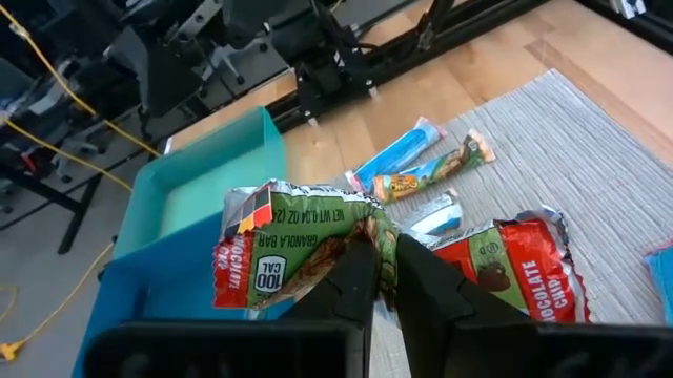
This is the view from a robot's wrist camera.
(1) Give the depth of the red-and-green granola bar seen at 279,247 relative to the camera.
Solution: 3.8 in
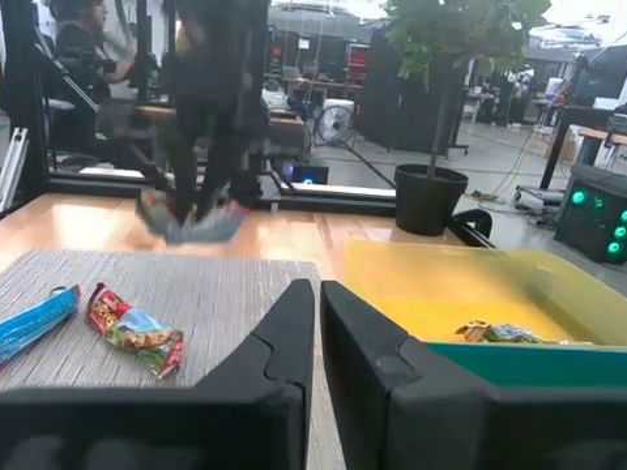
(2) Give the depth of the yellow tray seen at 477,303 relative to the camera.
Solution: 20.1 in
